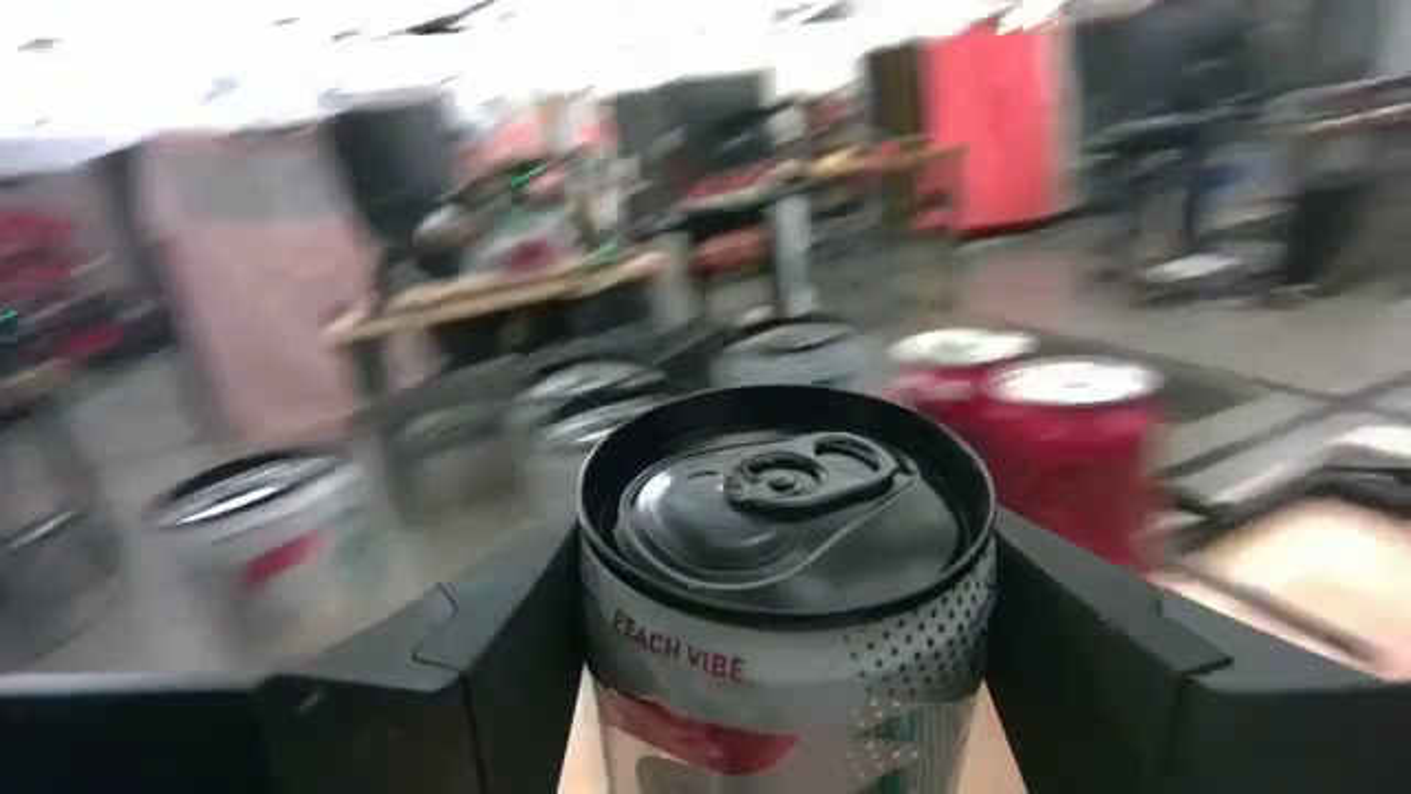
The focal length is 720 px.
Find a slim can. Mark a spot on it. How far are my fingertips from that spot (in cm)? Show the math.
Where the fingertips would meet: at (778, 528), depth ≈ 11.0 cm
Slim can: at (785, 596), depth ≈ 8.1 cm
Forward = object depth − fingertip depth = 8.1 − 11.0 = -2.9 cm
Right of the fingertips ≈ -0.2 cm
Down from the fingertips ≈ 0.3 cm
Distance = √(forward² + right² + down²) = √((-2.9)² + (-0.2)² + 0.3²) = 2.9 cm
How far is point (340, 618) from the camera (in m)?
0.232
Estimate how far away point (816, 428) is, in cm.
11.1
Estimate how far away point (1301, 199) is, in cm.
345.7
